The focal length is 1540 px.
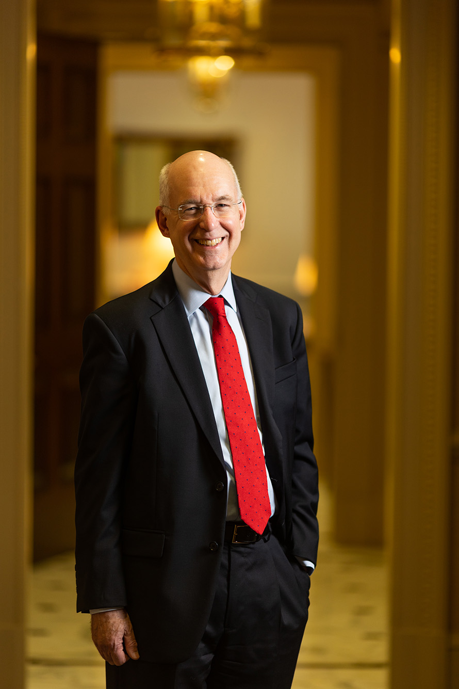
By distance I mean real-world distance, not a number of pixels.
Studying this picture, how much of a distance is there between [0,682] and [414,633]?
1.59 m

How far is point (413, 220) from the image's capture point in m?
5.82

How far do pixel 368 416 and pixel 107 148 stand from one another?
2.47 meters

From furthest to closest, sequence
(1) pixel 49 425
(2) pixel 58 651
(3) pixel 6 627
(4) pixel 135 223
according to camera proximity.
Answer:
(4) pixel 135 223, (1) pixel 49 425, (2) pixel 58 651, (3) pixel 6 627

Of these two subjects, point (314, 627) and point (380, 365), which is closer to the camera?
point (314, 627)

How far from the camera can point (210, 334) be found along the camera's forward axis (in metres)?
3.58

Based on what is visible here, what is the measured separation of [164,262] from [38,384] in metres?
4.61

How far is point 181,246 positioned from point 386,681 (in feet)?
11.8

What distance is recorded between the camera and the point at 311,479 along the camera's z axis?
396cm

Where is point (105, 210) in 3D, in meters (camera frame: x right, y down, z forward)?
(-0.84, -0.91, 10.47)

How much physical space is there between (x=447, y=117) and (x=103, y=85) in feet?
14.6

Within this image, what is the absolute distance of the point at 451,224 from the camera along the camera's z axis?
5.81 meters

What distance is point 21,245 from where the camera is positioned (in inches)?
221

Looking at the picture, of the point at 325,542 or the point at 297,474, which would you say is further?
the point at 325,542

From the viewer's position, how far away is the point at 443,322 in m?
5.84

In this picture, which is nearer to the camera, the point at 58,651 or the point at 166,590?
the point at 166,590

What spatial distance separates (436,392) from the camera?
5887mm

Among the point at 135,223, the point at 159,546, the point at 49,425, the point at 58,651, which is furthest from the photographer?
the point at 135,223

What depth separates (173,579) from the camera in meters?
3.37

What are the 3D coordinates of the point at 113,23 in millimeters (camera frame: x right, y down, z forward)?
(-729, -2012, 9656)

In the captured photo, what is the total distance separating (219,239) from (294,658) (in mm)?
1100

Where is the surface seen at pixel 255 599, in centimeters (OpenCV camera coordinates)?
(6, 58, 349)

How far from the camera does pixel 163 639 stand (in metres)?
3.36
